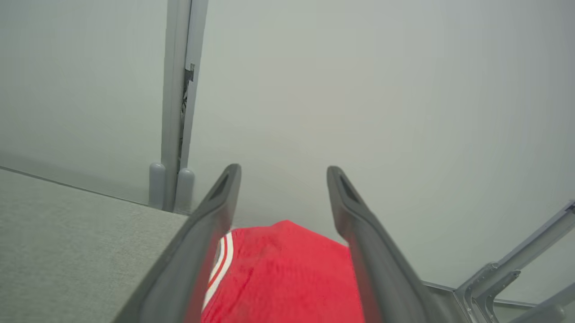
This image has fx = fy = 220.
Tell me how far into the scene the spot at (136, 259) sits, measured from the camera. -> approx. 22.5 centimeters
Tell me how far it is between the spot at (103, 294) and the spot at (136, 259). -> approx. 4.1 centimeters
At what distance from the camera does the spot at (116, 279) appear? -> approx. 20.3 centimeters
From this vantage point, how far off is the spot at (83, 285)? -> approx. 18.8 centimeters
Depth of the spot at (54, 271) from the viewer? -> approx. 18.8 centimeters
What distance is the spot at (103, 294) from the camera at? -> approx. 18.8 centimeters
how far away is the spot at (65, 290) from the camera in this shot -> approx. 18.0 centimeters
